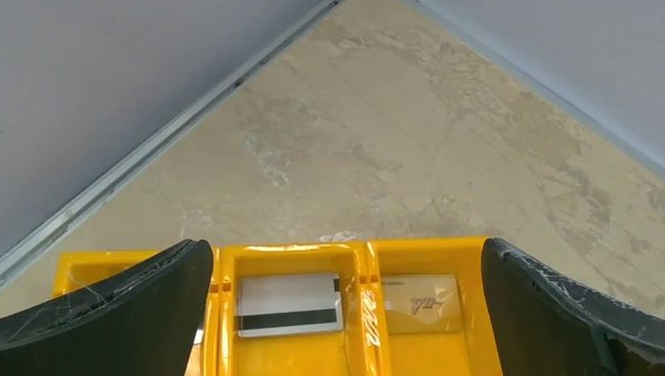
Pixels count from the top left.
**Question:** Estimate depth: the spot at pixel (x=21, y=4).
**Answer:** About 0.326m

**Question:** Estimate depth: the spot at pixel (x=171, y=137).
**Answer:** About 0.523m

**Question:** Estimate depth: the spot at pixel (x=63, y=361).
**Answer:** About 0.080m

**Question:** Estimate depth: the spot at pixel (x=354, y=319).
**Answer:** About 0.404m

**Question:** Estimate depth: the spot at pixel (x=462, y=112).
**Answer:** About 0.585m

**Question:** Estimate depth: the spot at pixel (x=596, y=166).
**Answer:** About 0.577m

